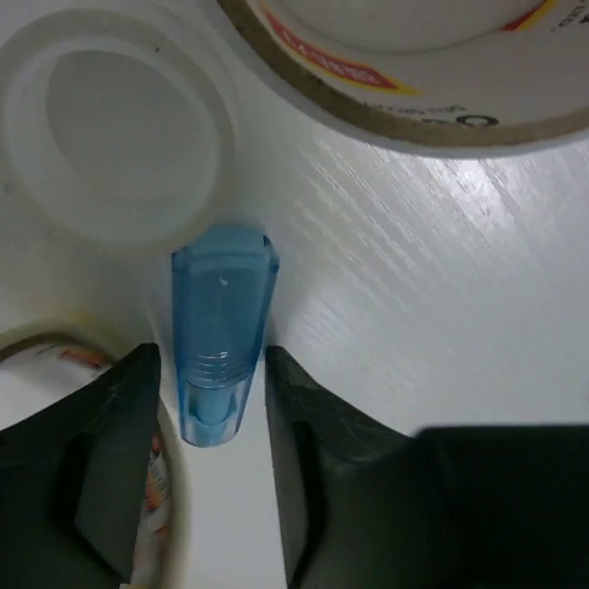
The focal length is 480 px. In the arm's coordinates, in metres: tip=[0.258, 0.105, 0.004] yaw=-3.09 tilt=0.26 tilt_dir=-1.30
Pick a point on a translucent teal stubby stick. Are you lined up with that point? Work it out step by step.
Translucent teal stubby stick: pixel (223, 273)
Going straight down, the gripper lands at: (210, 353)
Offset right in the picture ≈ 0.006 m
Offset up in the picture ≈ 0.037 m
Picture right, in the arm's axes = (cos(yaw), sin(yaw)) = (cos(-3.09), sin(-3.09)) = (-0.999, -0.052)
Picture up, in the arm's axes = (-sin(yaw), cos(yaw)) = (0.052, -0.999)
Move = offset right × picture right + offset up × picture up = 0.006 × (-0.999, -0.052) + 0.037 × (0.052, -0.999) = (-0.004, -0.037) m
Target = tip + move = (0.258, 0.105) + (-0.004, -0.037) = (0.254, 0.068) m
Length of the move = √((-0.004)² + (-0.037)²) = 0.037 m
Lined up (within 0.02 m)? 0.037 ≥ 0.02, so no
